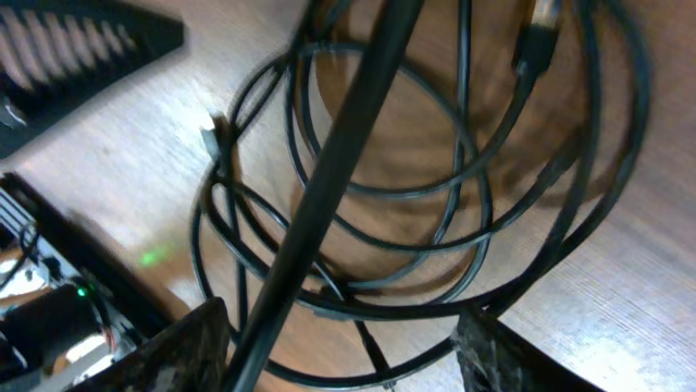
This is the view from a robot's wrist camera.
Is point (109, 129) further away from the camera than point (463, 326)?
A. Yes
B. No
A.
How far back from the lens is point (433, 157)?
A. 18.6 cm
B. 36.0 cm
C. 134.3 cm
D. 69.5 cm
A.
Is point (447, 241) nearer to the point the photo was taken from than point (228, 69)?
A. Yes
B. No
A.
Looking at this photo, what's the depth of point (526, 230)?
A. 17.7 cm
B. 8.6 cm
A.
